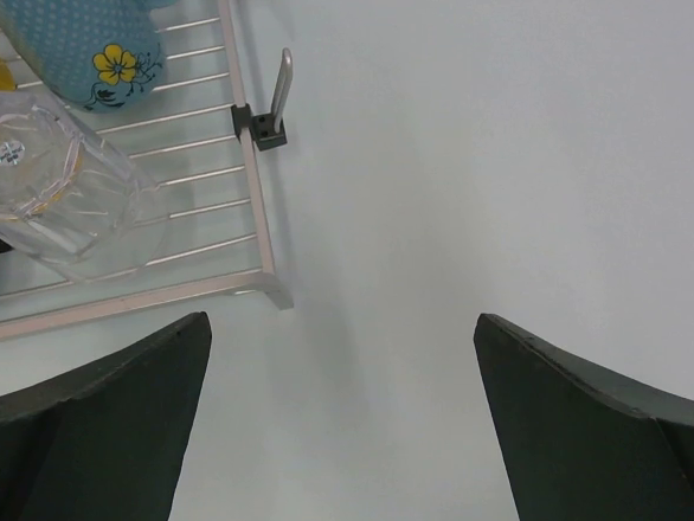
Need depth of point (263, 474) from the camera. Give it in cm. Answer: 30.2 centimetres, roughly.
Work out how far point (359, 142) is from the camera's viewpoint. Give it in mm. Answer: Depth: 354 millimetres.
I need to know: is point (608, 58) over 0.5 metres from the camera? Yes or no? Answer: No.
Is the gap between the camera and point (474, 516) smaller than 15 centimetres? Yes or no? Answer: No.
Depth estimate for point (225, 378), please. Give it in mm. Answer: It's about 316 millimetres away.
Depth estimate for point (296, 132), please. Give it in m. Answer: That's 0.356 metres.
